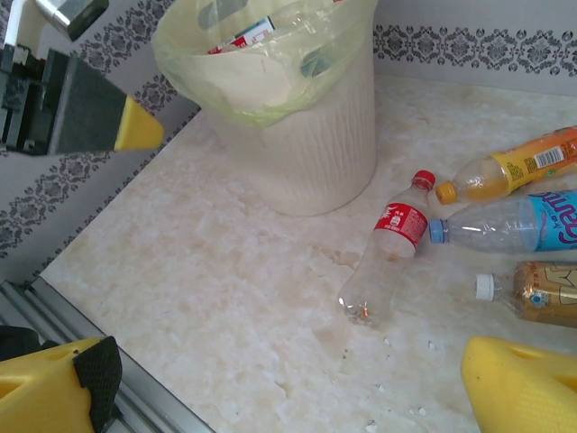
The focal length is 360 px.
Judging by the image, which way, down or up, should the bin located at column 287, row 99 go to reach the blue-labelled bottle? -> down
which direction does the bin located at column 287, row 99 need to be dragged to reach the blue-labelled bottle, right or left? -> right
